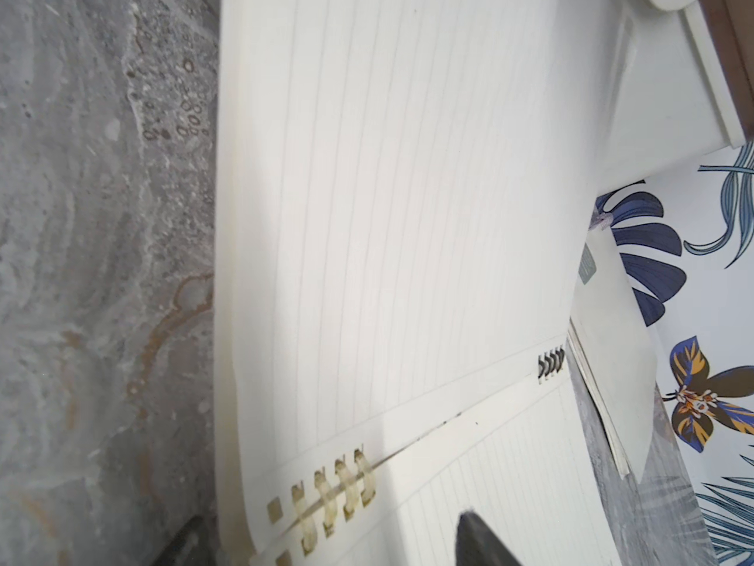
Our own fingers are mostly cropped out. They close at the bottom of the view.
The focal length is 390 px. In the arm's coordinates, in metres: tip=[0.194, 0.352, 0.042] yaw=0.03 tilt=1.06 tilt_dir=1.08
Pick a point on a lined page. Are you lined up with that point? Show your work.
Lined page: at (415, 98)
Where the gripper would land if lowered straight down: (265, 529)
Gap right in the picture ~ -0.002 m
Gap up in the picture ~ 0.108 m
Picture right, in the arm's axes = (cos(yaw), sin(yaw)) = (cos(0.03), sin(0.03)) = (1.000, 0.030)
Picture up, in the arm's axes = (-sin(yaw), cos(yaw)) = (-0.030, 1.000)
Move = gap right * picture right + gap up * picture up = -0.002 * (1.000, 0.030) + 0.108 * (-0.030, 1.000) = (-0.005, 0.108) m
Goal = tip + move = (0.194, 0.352) + (-0.005, 0.108) = (0.189, 0.460) m
Distance to move = sqrt((-0.005)**2 + 0.108**2) = 0.108 m
Lined up (within 0.02 m)? 0.108 >= 0.02, so no
